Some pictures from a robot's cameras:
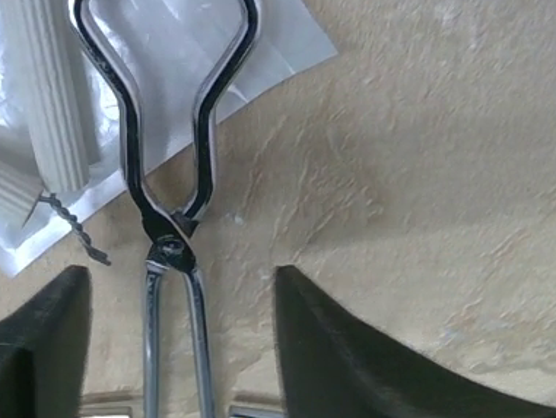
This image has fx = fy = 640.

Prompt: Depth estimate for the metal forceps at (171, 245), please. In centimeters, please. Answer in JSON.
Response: {"value_cm": 14.4}

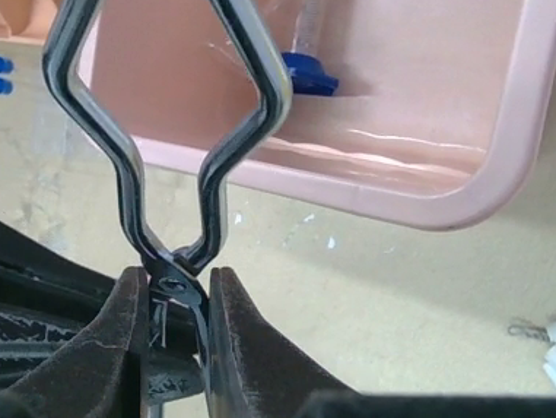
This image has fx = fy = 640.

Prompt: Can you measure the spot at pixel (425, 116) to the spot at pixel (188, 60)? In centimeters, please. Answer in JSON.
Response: {"value_cm": 13.7}

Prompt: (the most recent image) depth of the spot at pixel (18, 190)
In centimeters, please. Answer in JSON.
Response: {"value_cm": 56.5}

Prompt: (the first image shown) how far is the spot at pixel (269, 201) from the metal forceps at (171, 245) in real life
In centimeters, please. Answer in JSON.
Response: {"value_cm": 2.5}

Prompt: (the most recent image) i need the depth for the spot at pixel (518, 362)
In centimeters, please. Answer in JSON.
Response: {"value_cm": 35.2}

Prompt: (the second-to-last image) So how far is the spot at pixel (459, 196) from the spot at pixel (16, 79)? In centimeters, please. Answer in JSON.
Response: {"value_cm": 10.2}

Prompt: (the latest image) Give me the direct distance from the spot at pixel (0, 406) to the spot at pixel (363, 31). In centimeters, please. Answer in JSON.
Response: {"value_cm": 37.9}

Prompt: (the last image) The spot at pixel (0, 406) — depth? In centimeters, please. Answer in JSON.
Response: {"value_cm": 3.5}

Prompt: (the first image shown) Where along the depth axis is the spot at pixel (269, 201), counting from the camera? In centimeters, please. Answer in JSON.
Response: {"value_cm": 15.1}

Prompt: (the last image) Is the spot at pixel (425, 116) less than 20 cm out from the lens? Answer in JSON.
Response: {"value": false}

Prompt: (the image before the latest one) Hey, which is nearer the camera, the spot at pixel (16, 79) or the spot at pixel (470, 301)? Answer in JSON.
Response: {"value": "spot at pixel (16, 79)"}

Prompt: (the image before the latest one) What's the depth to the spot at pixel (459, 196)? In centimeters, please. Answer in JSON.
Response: {"value_cm": 15.4}

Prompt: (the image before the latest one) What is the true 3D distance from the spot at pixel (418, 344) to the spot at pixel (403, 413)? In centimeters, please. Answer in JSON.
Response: {"value_cm": 12.1}

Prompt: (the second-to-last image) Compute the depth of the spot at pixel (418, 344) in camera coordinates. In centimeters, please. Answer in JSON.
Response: {"value_cm": 18.4}

